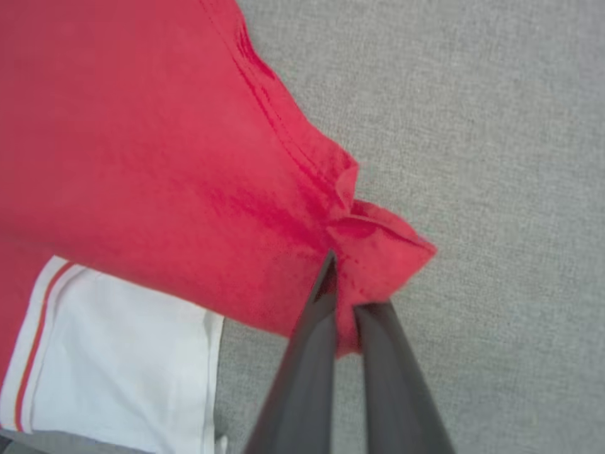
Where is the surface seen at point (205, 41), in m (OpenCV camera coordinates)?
(-0.049, -0.095, 0.161)

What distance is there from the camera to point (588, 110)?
147 millimetres

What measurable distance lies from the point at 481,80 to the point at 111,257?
0.211 meters

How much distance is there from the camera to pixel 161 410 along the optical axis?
15.9 centimetres

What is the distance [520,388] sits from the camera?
143 mm

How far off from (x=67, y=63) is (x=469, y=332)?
0.819 feet

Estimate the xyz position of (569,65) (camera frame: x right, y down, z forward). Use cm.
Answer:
(14.6, -8.9, 15.0)

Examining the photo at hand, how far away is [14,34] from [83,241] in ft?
0.397

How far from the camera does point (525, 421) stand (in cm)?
14.3

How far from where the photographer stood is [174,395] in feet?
0.525

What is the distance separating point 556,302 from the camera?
14.3 centimetres

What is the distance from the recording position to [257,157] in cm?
15.3

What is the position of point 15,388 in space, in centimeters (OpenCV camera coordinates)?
(-14.9, 8.4, 16.7)

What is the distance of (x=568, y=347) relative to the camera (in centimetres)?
14.1

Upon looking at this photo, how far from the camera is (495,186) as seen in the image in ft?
0.485

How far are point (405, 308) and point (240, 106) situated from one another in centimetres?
13.0

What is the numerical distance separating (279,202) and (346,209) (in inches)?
1.30

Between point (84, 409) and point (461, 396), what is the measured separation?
7.56 inches
